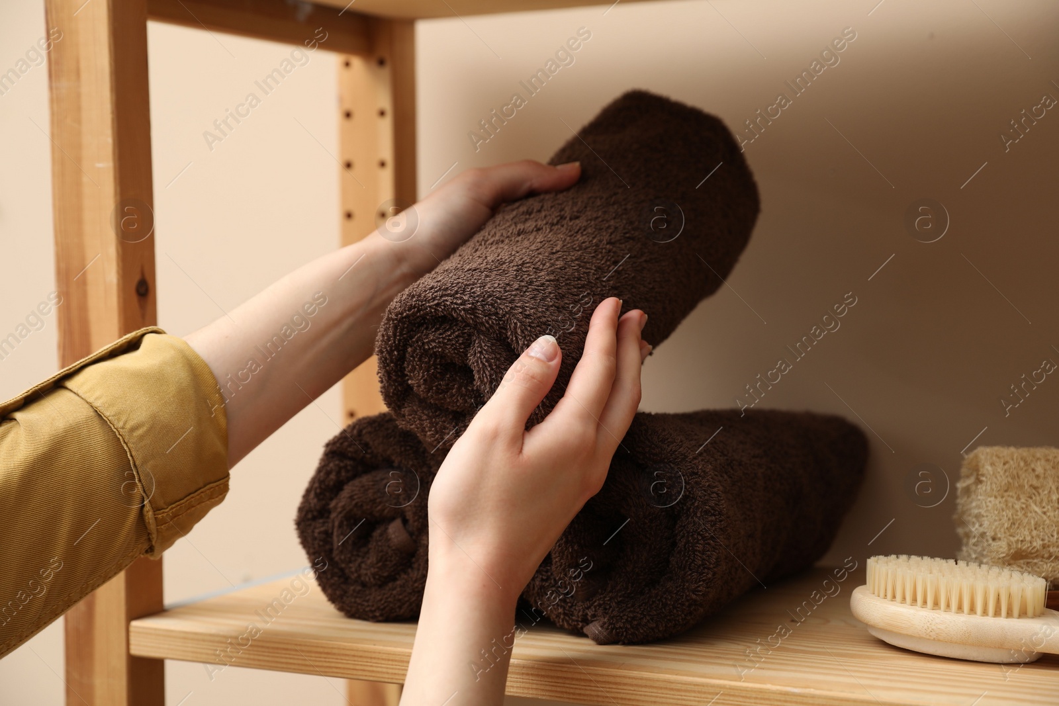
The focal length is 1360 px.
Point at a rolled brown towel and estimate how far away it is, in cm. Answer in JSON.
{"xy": [573, 263], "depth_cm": 86.2}
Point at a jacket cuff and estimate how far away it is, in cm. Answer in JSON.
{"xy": [162, 429], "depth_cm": 87.2}
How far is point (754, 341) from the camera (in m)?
1.164
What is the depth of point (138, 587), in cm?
97.1
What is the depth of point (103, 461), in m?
0.850
